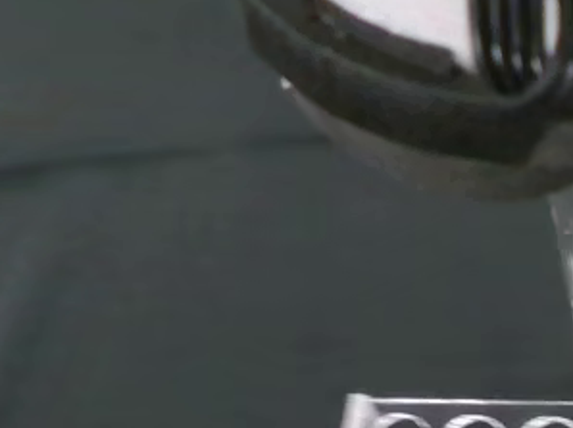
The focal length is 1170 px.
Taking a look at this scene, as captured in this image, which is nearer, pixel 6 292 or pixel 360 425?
pixel 360 425

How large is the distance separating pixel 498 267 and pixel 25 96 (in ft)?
0.956

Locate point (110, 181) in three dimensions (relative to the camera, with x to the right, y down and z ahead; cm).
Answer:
(-8.6, -1.6, 58.8)

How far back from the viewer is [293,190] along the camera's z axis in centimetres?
54.7

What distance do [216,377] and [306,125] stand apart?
0.141 meters

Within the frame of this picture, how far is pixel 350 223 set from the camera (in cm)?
52.4

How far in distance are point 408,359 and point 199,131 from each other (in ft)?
0.597

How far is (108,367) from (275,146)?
0.134m

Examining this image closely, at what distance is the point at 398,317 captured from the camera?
0.484m

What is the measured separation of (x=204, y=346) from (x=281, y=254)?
0.179 feet

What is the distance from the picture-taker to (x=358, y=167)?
544mm

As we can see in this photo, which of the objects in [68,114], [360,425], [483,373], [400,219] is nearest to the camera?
[360,425]

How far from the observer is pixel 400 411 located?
0.446 m

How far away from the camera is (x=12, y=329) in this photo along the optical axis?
1.792 ft

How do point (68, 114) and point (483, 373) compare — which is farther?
point (68, 114)

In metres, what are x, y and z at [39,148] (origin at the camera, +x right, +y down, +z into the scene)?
(-0.126, -0.033, 0.617)

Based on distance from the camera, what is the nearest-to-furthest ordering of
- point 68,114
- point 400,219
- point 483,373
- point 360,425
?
1. point 360,425
2. point 483,373
3. point 400,219
4. point 68,114

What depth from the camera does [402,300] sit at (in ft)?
1.605

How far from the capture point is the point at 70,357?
1.724 feet

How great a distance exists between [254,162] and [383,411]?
164mm

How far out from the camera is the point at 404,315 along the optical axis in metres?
0.484

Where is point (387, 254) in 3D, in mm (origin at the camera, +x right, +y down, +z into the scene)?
(44, 17, 507)
